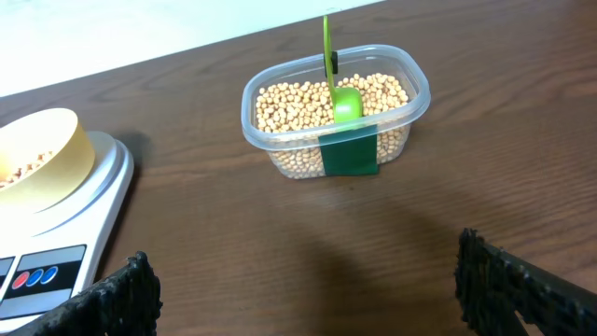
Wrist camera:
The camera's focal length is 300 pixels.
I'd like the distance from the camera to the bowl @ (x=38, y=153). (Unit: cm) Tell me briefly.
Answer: From the viewpoint of this photo, the bowl @ (x=38, y=153) is 33.9 cm away.
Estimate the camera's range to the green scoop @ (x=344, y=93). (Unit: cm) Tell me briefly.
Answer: The green scoop @ (x=344, y=93) sits 27.6 cm from the camera.
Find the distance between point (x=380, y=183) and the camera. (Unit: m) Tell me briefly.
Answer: The distance between the lens and point (x=380, y=183) is 0.278 m.
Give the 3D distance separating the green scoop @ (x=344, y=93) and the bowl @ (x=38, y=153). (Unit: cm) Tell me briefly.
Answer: The segment joining the green scoop @ (x=344, y=93) and the bowl @ (x=38, y=153) has a length of 34.6 cm.
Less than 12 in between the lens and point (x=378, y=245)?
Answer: Yes
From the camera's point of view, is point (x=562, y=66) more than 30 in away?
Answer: No
